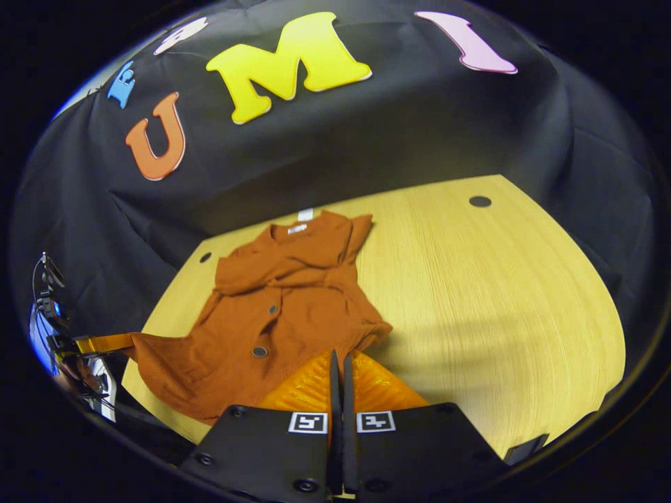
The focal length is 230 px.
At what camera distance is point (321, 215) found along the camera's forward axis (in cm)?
58.3

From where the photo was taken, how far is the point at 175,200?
62.2 centimetres

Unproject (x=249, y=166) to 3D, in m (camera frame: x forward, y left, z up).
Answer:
(0.534, 0.233, 0.260)

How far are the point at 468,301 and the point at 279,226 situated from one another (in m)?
0.521

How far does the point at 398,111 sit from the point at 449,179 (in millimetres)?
262

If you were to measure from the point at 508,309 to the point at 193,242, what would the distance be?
40.67 inches

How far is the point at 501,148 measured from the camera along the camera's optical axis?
1.368 ft

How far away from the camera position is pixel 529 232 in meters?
0.319

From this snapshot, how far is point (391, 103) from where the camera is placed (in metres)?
0.378

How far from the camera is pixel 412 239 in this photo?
429mm

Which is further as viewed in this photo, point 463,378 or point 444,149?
point 444,149

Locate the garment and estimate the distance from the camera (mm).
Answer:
(284, 293), 411 mm

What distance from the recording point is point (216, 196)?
0.622m

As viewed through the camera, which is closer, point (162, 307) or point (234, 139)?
point (234, 139)

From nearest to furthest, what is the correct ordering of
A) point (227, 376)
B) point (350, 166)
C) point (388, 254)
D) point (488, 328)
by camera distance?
point (488, 328)
point (227, 376)
point (388, 254)
point (350, 166)

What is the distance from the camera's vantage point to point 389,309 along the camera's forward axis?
1.053 ft

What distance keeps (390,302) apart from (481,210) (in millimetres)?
327

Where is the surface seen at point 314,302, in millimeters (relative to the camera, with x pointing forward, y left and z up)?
(373, 35, -98)

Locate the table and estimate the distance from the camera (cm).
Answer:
(486,293), 27.3 cm
